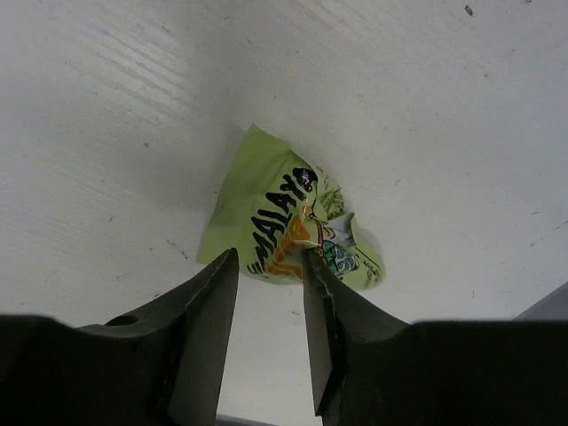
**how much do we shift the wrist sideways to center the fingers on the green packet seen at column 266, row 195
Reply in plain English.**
0.001 m left, roughly.

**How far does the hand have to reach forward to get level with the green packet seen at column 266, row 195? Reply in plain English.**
About 0.016 m, forward only.

